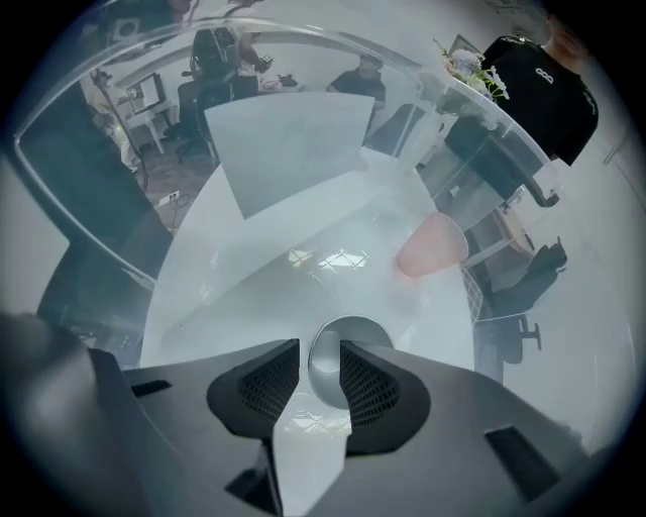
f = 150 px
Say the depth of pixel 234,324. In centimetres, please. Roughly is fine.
Around 18 cm.

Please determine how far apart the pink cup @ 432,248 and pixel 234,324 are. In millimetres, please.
Around 293 mm.

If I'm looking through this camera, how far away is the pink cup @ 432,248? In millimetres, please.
Around 188 mm.

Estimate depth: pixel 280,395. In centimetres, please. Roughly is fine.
Around 8 cm.

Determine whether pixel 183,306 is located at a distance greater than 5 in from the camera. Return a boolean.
True

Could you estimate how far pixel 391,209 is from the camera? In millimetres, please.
Around 327 mm.

